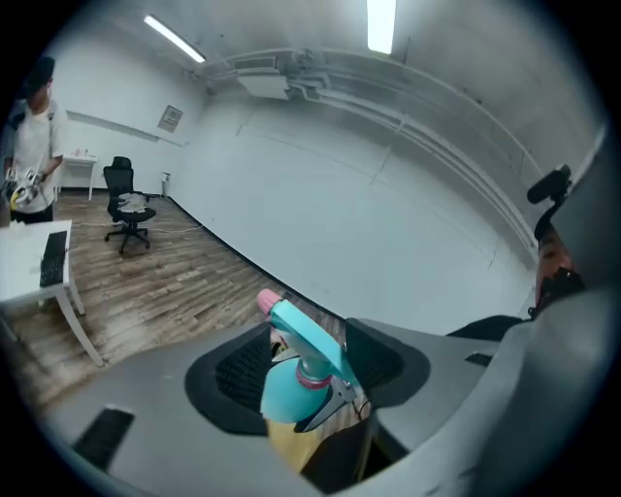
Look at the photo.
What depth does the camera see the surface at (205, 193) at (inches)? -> Close to 129.6 in.
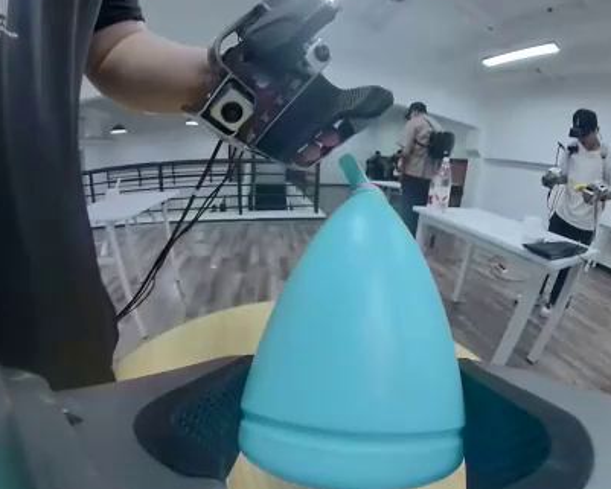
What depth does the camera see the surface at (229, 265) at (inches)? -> Close to 120.8 in.
